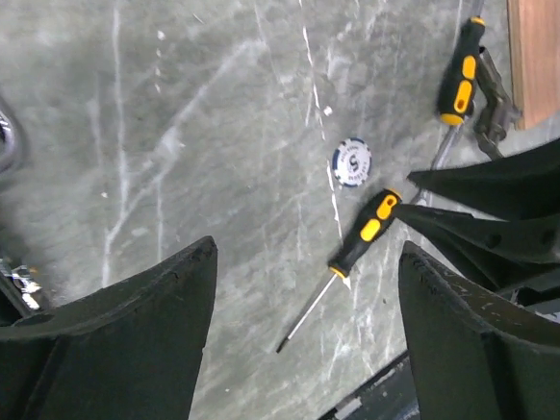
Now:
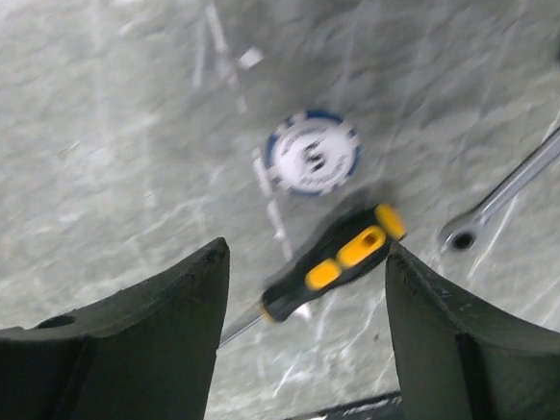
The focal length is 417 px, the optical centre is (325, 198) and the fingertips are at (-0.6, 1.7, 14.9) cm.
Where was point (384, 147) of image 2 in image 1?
[379, 158]
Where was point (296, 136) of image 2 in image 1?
[346, 151]
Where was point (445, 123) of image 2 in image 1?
[400, 145]
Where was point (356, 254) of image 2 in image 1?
[386, 210]
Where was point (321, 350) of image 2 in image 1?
[356, 318]
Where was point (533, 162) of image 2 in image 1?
[435, 165]
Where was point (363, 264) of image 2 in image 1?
[389, 217]
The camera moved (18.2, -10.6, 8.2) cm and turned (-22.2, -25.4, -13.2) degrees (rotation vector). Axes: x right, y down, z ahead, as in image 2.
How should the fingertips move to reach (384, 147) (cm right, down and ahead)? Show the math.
In image 1: (379, 158)
Lens distortion: small
Without the rotation = (379, 158) rotated by (22.2, 25.4, 13.2) degrees = (652, -4)
Disparity in x = 652 - 384 = 268 px
Pixels from centre = 652 - 325 = 327 px
Depth = (focal length · move right - pixels from centre · move ahead) / disparity = (417 · 18.2 - 327 · 8.2) / 268 = (7589.4 - 2681.4) / 268 = 4908 / 268 = 18.3 cm
Right of the camera = (x - centre x) · depth / focal length = (384 - 325) · 18.3 / 417 = 2.6 cm
Down from the camera = (y - centre y) · depth / focal length = (147 - 198) · 18.3 / 417 = -2.2 cm
From the fingertips = (right, down, depth) - fingertips = (2.6, -2.2, 18.3) - (-0.6, 1.7, 14.9) = (3.2, -3.9, 3.4) cm
Between the fingers? no
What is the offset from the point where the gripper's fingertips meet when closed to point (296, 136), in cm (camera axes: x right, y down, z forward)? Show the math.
In image 1: (346, 151)
Lens distortion: small
Without the rotation = (346, 151) rotated by (22.2, 25.4, 13.2) degrees = (606, -19)
Disparity in x = 606 - 296 = 310 px
Pixels from centre = 606 - 325 = 281 px
Depth = (focal length · move right - pixels from centre · move ahead) / disparity = (417 · 18.2 - 281 · 8.2) / 310 = (7589.4 - 2304.2) / 310 = 5285.2 / 310 = 17.0 cm
Right of the camera = (x - centre x) · depth / focal length = (296 - 325) · 17.0 / 417 = -1.2 cm
Down from the camera = (y - centre y) · depth / focal length = (136 - 198) · 17.0 / 417 = -2.5 cm
From the fingertips = (right, down, depth) - fingertips = (-1.2, -2.5, 17.0) - (-0.6, 1.7, 14.9) = (-0.6, -4.2, 2.1) cm
Between the fingers? no
